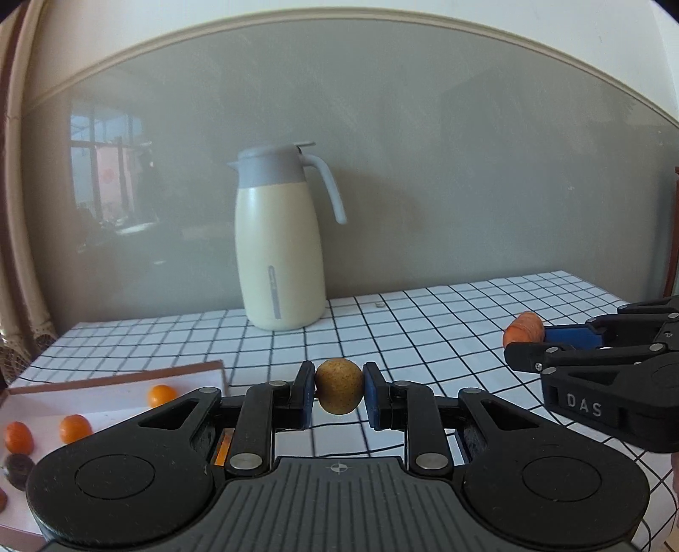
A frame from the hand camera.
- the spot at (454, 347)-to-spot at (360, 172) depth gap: 5.5 in
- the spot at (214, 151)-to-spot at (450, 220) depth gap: 3.5 in
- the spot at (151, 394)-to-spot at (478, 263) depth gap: 13.2 in
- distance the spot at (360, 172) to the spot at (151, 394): 18.6 in
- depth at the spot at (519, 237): 23.9 in
